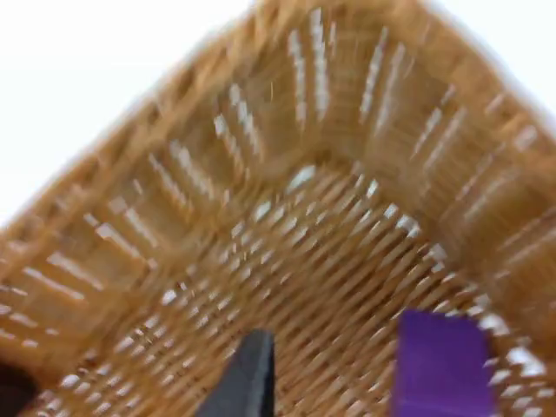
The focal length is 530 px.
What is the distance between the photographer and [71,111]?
388 mm

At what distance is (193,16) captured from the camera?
392 mm

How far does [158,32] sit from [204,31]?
34mm

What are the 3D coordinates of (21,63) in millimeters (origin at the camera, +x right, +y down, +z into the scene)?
(-191, -119, 398)

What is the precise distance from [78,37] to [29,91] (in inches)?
2.13

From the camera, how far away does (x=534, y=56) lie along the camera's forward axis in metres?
0.363

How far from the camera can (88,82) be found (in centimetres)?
39.1

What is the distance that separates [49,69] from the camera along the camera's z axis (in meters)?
0.395

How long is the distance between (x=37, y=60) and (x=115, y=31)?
0.202ft

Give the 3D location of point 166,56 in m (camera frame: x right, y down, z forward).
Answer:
(-0.081, -0.122, 0.389)

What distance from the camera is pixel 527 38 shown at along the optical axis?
1.199 feet

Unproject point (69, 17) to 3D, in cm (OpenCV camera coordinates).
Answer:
(-15.5, -15.5, 40.1)

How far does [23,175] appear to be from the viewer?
0.381 meters

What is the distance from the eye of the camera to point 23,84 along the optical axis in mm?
395

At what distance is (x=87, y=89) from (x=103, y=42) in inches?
1.49

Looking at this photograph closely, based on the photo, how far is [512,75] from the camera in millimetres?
362

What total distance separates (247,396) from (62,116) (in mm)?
357
